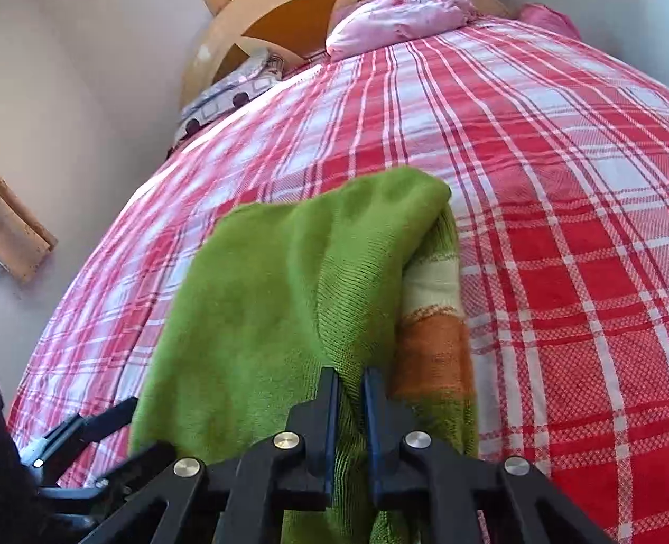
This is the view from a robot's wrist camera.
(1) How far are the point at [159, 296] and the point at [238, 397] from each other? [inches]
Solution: 11.2 in.
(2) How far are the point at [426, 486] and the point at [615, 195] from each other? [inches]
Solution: 9.5 in.
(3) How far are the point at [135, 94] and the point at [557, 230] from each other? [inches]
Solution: 89.6 in.
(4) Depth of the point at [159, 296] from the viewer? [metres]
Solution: 0.371 m.
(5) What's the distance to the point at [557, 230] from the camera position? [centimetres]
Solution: 18.0 cm.
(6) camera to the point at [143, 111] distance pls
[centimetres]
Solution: 164.9 cm.
